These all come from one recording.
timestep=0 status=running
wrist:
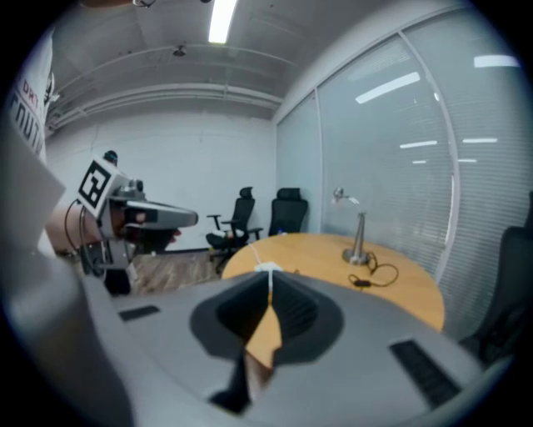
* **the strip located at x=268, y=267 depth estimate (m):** 0.49
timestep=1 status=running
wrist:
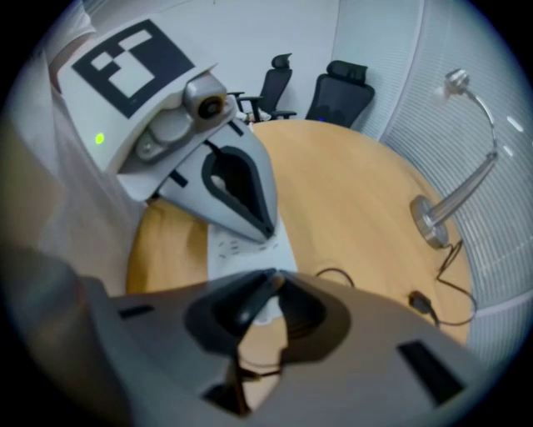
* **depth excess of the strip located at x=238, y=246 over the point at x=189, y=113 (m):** 0.05
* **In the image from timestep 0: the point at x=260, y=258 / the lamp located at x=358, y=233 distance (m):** 0.51
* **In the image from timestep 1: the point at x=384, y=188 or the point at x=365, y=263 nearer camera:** point at x=365, y=263
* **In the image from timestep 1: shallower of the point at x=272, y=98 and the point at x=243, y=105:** point at x=272, y=98
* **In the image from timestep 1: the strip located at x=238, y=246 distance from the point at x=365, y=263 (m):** 0.18
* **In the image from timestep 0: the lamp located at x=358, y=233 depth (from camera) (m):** 0.54
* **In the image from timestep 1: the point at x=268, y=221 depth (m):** 0.13
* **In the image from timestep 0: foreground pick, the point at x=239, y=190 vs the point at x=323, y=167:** point at x=323, y=167
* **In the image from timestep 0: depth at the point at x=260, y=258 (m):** 0.60
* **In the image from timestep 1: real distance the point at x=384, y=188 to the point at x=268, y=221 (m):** 0.32
